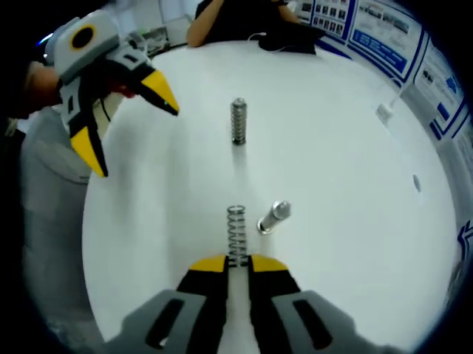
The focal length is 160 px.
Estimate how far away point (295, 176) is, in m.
0.16
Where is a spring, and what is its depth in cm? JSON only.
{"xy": [237, 230], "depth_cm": 13.5}
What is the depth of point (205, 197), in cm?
14.8
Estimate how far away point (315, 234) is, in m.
0.13
